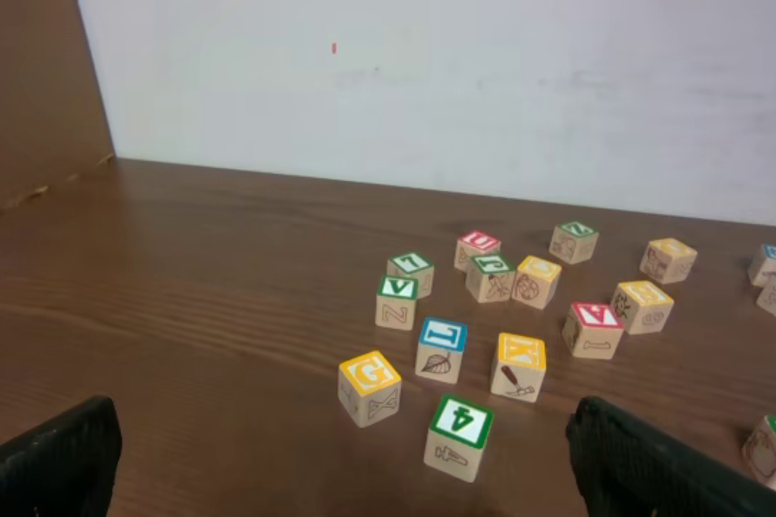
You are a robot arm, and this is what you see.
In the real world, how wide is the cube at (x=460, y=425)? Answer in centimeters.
3.0cm
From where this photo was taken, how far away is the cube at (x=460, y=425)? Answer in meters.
0.259m
